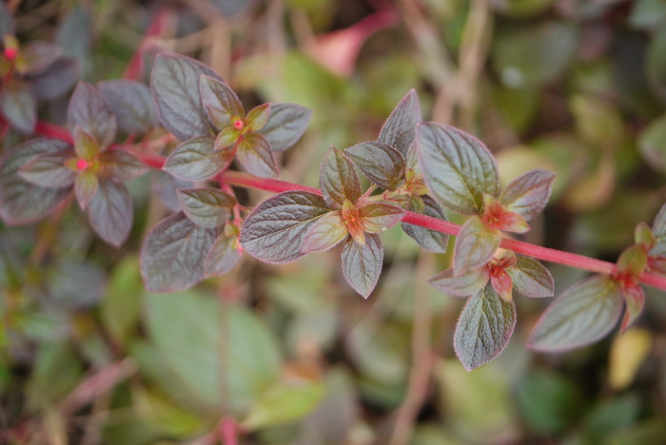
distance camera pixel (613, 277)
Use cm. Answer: The photo places pixel (613, 277) at a depth of 14.4 cm.
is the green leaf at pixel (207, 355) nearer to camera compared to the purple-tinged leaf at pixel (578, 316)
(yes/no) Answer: No
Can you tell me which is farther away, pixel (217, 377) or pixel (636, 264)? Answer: As for pixel (217, 377) and pixel (636, 264), the farther away is pixel (217, 377).
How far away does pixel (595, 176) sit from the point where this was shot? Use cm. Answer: The camera is separated from pixel (595, 176) by 22.2 cm.
